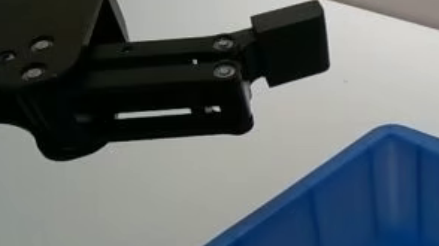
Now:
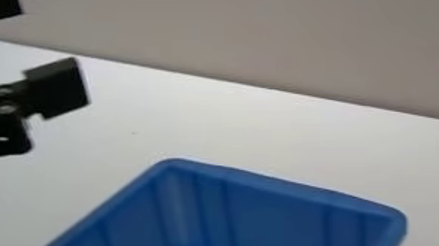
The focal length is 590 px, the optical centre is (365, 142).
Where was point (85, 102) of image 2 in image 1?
[326, 66]
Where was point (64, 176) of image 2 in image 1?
[272, 121]
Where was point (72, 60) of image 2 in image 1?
[315, 6]
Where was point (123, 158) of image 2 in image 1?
[331, 108]
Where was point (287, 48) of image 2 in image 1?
out of view
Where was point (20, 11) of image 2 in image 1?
out of view
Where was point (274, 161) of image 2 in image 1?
out of view
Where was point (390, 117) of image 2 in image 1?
out of view
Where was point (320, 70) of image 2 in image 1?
out of view
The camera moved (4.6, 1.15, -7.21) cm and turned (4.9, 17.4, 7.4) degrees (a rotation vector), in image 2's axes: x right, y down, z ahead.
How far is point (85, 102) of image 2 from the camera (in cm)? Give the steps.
Same point in image 1: (326, 66)
Lens distortion: small
With the camera's turn undone = (326, 66) rotated by (-4.9, -17.4, -7.4) degrees = (131, 132)
Parallax in x = 131 − 85 = 46 px
Pixels from centre = 131 − 365 = -234 px
Depth = (focal length × move right − pixels from centre × move ahead) ÷ parallax = (590 × 4.6 − (-234) × (-7.21)) ÷ 46 = (2714 − 1687.14) ÷ 46 = 1026.86 ÷ 46 = 22.3 cm
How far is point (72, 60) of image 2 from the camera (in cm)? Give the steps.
Same point in image 1: (315, 6)
Lens distortion: small
With the camera's turn undone = (315, 6) rotated by (-4.9, -17.4, -7.4) degrees = (111, 70)
Parallax in x = 111 − 72 = 39 px
Pixels from centre = 111 − 365 = -254 px
Depth = (focal length × move right − pixels from centre × move ahead) ÷ parallax = (590 × 4.6 − (-254) × (-7.21)) ÷ 39 = (2714 − 1831.34) ÷ 39 = 882.66 ÷ 39 = 22.6 cm
